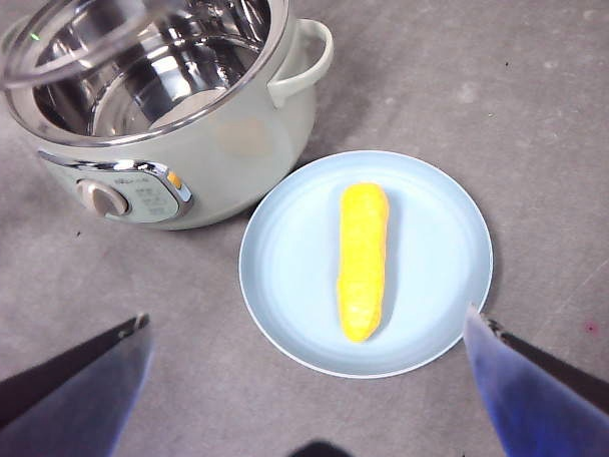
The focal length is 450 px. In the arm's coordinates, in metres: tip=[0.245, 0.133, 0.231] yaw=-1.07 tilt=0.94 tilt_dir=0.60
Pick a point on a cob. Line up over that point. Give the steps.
Cob: pixel (362, 261)
Spot straight below the gripper: (351, 441)
Offset right in the picture ~ 0.016 m
Offset up in the picture ~ 0.120 m
Picture right, in the arm's axes = (cos(yaw), sin(yaw)) = (cos(-1.07), sin(-1.07)) = (0.480, -0.877)
Picture up, in the arm's axes = (-sin(yaw), cos(yaw)) = (0.877, 0.480)
Move = offset right * picture right + offset up * picture up = 0.016 * (0.480, -0.877) + 0.120 * (0.877, 0.480) = (0.113, 0.044) m
Target = tip + move = (0.245, 0.133) + (0.113, 0.044) = (0.358, 0.177) m
Distance to move = sqrt(0.113**2 + 0.044**2) = 0.121 m
Lined up to begin with (within 0.02 m)? 0.121 >= 0.02, so no
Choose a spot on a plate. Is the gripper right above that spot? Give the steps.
Plate: pixel (284, 302)
Spot straight below the gripper: (351, 441)
Offset right in the picture ~ -0.049 m
Offset up in the picture ~ 0.103 m
Picture right, in the arm's axes = (cos(yaw), sin(yaw)) = (cos(-1.07), sin(-1.07)) = (0.480, -0.877)
Picture up, in the arm's axes = (-sin(yaw), cos(yaw)) = (0.877, 0.480)
Move = offset right * picture right + offset up * picture up = -0.049 * (0.480, -0.877) + 0.103 * (0.877, 0.480) = (0.067, 0.092) m
Target = tip + move = (0.245, 0.133) + (0.067, 0.092) = (0.312, 0.225) m
Distance to move = sqrt(0.067**2 + 0.092**2) = 0.114 m
Lined up (within 0.02 m)? 0.114 >= 0.02, so no
